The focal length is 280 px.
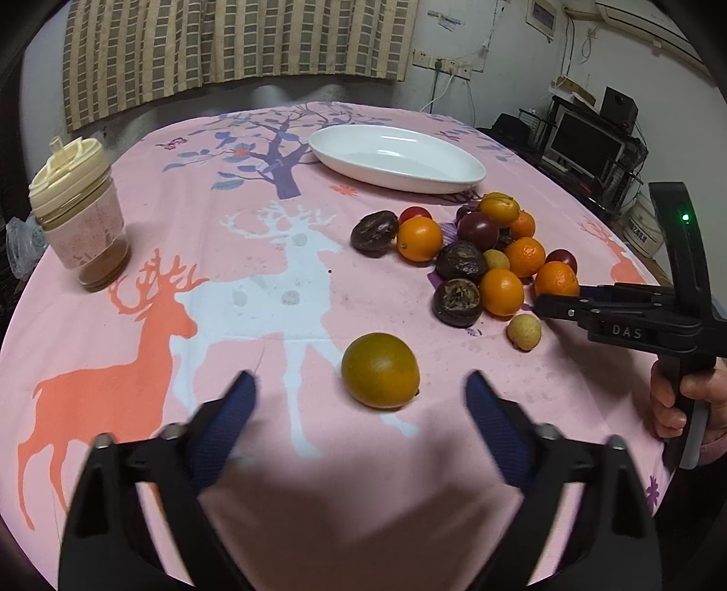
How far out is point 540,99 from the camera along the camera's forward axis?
43.12 inches

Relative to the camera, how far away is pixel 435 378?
0.156 meters

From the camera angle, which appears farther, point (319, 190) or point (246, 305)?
point (319, 190)

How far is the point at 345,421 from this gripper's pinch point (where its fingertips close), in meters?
0.029

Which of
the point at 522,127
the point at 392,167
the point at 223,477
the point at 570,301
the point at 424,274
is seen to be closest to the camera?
the point at 223,477

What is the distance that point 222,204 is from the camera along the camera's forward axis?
0.845 feet

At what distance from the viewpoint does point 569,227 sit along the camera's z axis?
0.332m

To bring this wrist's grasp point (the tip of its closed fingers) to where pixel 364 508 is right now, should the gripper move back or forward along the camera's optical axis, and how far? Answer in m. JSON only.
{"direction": "back", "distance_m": 0.026}

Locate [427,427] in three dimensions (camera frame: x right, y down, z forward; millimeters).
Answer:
(36, 68, 135)

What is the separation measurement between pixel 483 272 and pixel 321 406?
153 mm

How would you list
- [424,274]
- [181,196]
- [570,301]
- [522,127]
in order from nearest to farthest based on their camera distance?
[570,301] < [424,274] < [181,196] < [522,127]

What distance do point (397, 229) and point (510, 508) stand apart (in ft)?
0.689

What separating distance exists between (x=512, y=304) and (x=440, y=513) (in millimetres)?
146

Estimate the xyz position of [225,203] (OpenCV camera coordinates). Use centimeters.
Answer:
(-14.1, -10.0, 25.8)

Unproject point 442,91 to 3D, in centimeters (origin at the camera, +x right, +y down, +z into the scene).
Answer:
(40.2, -100.5, 103.2)

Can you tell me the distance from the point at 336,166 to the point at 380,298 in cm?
18.4

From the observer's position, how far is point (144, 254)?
7.71 inches

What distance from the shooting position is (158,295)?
0.555 ft

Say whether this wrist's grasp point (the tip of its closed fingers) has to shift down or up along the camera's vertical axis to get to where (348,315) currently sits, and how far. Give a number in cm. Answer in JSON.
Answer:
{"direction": "up", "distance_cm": 2.4}

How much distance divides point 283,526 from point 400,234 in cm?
20.8

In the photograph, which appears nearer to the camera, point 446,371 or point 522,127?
point 446,371

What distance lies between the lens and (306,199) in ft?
0.901

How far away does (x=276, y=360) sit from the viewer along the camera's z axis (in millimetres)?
153

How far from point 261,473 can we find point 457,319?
149 millimetres

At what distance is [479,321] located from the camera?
191 mm

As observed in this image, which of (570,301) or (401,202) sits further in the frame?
(401,202)

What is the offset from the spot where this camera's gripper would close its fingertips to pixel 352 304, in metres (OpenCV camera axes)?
(-0.004, -0.031, 0.059)
